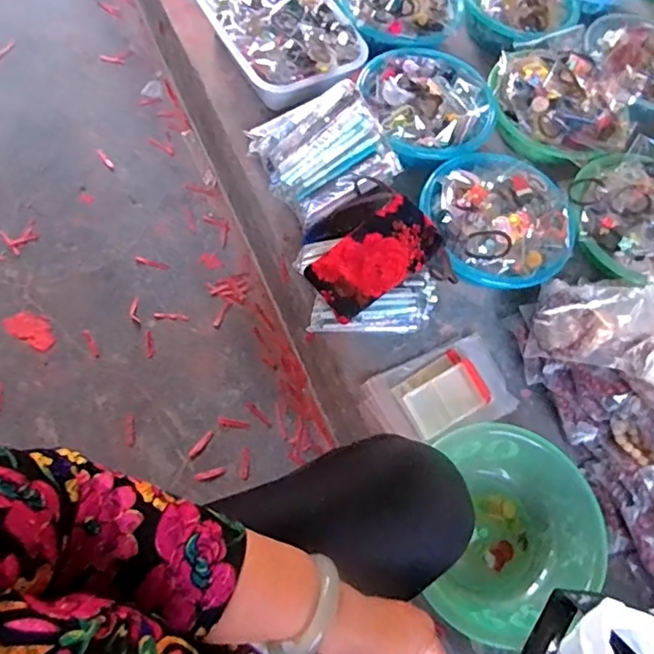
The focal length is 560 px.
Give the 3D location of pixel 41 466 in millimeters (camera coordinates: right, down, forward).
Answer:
(-173, 85, 343)

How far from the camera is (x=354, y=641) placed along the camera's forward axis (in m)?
0.39

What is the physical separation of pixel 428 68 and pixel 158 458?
0.76 m

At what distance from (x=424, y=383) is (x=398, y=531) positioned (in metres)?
0.30

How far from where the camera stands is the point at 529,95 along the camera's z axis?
900 mm

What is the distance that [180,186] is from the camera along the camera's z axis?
1.09 metres

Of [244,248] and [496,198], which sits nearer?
[496,198]

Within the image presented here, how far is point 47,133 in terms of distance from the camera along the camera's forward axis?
110.2 cm

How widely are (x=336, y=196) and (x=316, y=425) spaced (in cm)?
37.0

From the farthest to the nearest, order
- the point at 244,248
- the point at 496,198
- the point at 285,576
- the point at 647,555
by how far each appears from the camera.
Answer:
the point at 244,248
the point at 496,198
the point at 647,555
the point at 285,576

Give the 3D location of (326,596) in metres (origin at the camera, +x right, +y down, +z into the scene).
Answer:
(0.000, 0.187, 0.391)

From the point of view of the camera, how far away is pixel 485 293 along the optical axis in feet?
2.80

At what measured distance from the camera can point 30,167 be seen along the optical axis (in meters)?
1.06

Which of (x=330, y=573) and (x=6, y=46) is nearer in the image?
(x=330, y=573)

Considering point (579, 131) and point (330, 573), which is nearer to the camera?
point (330, 573)

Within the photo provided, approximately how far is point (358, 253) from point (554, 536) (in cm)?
43.5

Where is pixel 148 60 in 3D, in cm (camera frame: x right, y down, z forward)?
(-37.5, -56.1, 118.7)

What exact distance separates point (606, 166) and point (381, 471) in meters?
0.66

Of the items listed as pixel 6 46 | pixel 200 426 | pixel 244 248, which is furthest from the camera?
pixel 6 46

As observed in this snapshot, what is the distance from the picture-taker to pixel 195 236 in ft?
3.42

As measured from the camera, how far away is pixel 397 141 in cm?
86.1

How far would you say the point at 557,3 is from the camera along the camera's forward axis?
1.04 m

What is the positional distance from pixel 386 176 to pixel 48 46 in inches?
33.64
